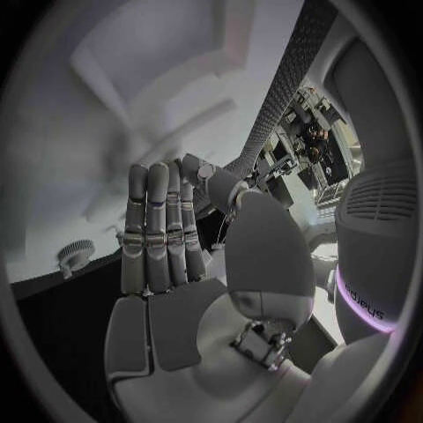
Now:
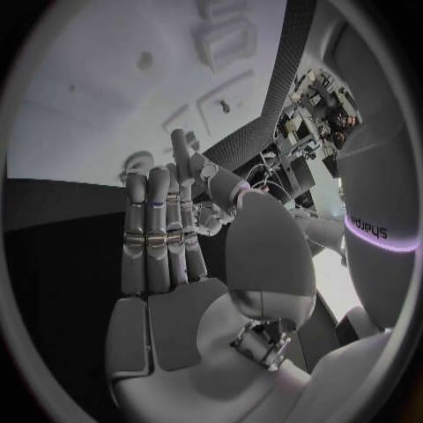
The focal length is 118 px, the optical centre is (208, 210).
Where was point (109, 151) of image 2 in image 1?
[35, 252]
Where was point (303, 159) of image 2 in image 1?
[280, 178]
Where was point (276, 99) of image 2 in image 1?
[260, 133]
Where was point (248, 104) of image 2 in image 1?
[223, 147]
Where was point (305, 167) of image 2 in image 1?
[282, 187]
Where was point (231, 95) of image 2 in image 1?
[195, 143]
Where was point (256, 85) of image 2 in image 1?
[237, 122]
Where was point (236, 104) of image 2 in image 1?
[205, 152]
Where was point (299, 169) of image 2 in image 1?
[276, 189]
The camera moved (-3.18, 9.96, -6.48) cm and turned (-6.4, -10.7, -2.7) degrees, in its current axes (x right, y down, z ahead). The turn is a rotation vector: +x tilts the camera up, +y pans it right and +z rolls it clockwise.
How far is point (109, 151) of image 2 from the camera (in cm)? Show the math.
In image 1: (35, 252)
Lens distortion: too large to triangulate
Depth by eye ≈ 14.1 cm
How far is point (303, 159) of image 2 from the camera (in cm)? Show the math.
In image 1: (280, 178)
Lens distortion: too large to triangulate
Depth by eye ≈ 100.8 cm
